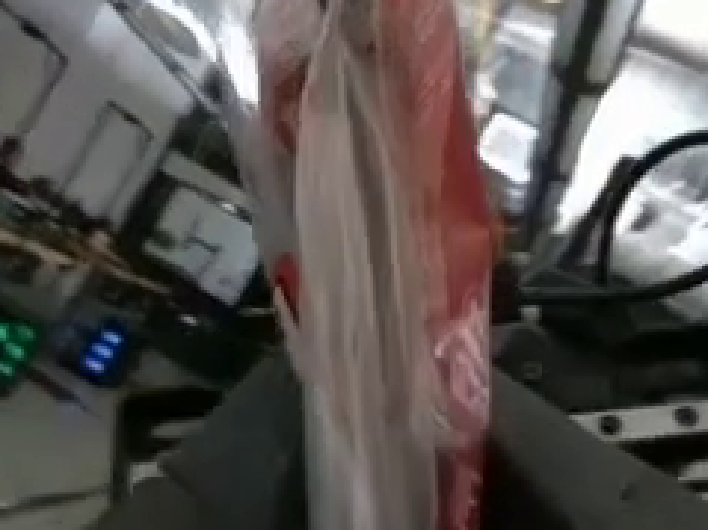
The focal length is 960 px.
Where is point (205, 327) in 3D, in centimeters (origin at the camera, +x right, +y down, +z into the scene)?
(-84.8, 35.1, 540.8)

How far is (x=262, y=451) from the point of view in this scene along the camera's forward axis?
78 millimetres

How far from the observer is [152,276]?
5.24 m

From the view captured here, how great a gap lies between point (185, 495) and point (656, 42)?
422.2 cm

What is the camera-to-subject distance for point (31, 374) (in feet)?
16.35

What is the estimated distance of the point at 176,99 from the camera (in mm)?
5334

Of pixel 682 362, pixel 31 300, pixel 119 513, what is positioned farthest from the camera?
pixel 31 300

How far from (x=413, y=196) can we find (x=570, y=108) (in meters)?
3.28

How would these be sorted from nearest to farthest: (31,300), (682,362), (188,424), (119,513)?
(119,513) < (682,362) < (188,424) < (31,300)

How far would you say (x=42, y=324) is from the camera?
4.84 m

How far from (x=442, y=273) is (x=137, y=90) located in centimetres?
539.8

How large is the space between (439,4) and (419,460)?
1.41 inches

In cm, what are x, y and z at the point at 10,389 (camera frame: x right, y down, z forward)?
(-179.4, 64.8, 488.9)

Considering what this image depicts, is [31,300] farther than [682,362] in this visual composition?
Yes

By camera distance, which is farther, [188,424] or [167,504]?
[188,424]

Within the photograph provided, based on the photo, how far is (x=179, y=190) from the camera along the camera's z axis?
5261 millimetres

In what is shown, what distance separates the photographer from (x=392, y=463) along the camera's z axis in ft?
0.24

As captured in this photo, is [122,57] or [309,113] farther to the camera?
[122,57]

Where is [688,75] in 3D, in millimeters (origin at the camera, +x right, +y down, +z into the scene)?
(1366, -781, 4024)

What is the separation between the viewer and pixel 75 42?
16.786 ft

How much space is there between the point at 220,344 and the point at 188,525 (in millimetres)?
5461

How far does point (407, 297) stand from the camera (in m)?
0.07

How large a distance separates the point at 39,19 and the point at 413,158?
17.780 ft
